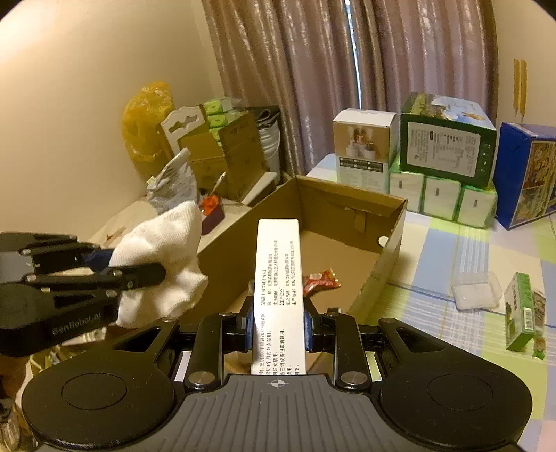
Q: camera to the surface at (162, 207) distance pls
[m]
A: Around 1.12 meters
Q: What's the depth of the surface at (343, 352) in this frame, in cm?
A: Around 7 centimeters
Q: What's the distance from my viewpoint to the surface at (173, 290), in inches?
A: Around 8 inches
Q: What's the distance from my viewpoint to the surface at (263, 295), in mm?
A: Around 125 millimeters
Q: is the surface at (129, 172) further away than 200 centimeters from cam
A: No
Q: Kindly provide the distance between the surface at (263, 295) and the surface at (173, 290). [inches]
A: Around 4 inches
